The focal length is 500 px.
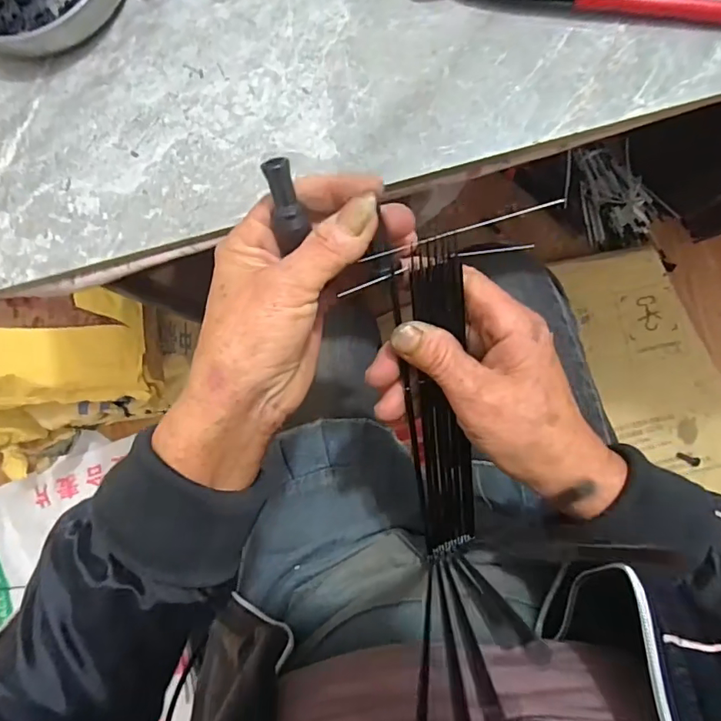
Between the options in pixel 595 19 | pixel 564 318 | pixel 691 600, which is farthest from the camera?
pixel 564 318

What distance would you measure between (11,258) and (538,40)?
0.368m

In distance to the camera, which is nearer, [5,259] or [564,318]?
[5,259]

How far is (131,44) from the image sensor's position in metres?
0.338

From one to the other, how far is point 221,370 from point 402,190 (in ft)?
0.569

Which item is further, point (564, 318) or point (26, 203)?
point (564, 318)

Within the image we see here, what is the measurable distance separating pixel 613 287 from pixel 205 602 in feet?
3.461

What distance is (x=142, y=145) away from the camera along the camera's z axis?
32.8cm

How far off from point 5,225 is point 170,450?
0.230m

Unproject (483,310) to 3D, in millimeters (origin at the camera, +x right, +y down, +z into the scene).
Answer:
(61, -25, 248)

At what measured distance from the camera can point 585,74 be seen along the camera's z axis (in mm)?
301

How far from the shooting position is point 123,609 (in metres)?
0.226

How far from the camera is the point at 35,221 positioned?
33.3cm

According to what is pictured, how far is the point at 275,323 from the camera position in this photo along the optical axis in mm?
219

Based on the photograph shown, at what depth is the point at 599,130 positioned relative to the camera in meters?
0.304

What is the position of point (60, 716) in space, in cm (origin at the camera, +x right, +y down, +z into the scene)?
(-13.4, 15.9, 22.5)

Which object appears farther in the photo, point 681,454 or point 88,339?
point 681,454

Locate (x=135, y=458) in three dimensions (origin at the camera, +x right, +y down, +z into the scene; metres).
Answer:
(-0.106, 0.046, 0.235)

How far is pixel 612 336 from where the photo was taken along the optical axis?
3.523 feet

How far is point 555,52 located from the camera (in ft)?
0.997

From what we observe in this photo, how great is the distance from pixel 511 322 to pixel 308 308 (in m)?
0.097

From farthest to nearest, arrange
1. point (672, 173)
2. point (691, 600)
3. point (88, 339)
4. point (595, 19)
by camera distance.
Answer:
point (672, 173) > point (88, 339) > point (595, 19) > point (691, 600)

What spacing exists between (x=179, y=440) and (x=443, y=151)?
0.225 meters
